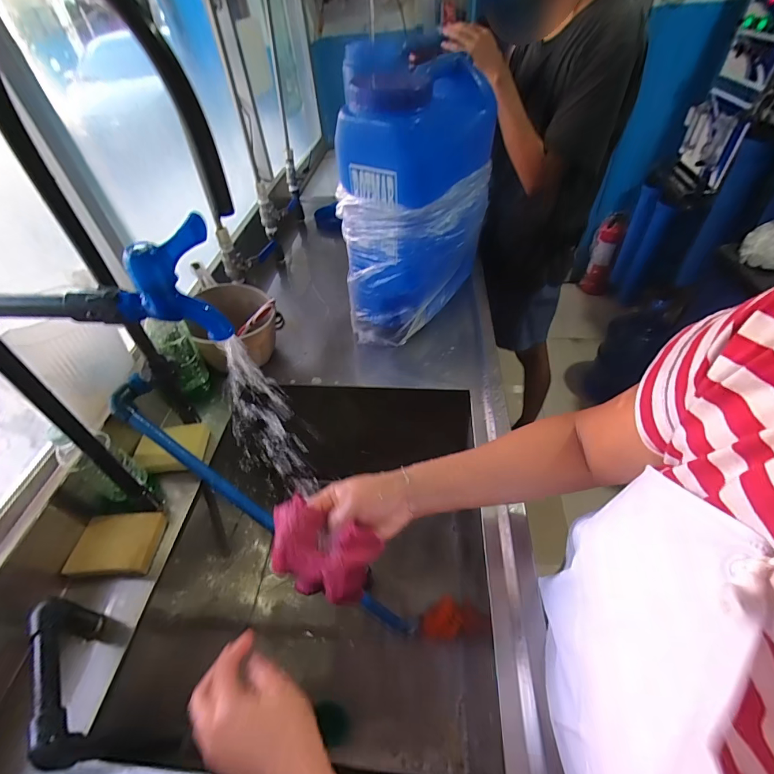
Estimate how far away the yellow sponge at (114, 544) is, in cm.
51.8
